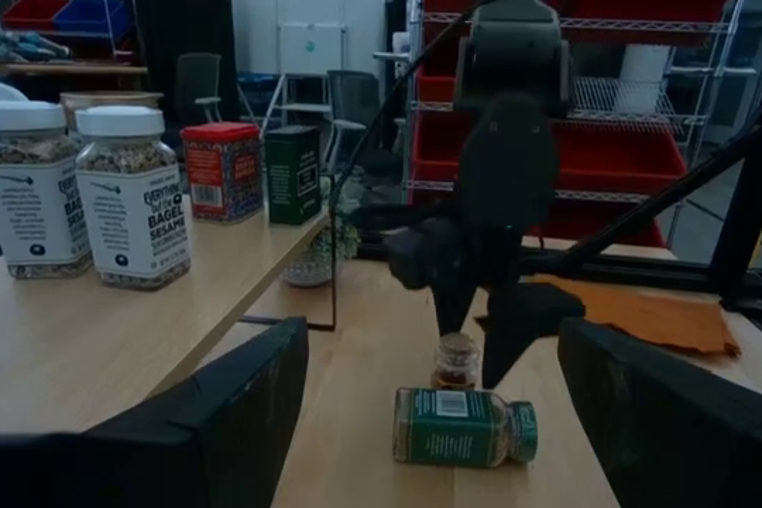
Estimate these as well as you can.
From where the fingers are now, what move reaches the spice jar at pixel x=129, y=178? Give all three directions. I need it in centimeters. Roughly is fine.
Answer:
left 16; up 1; forward 16
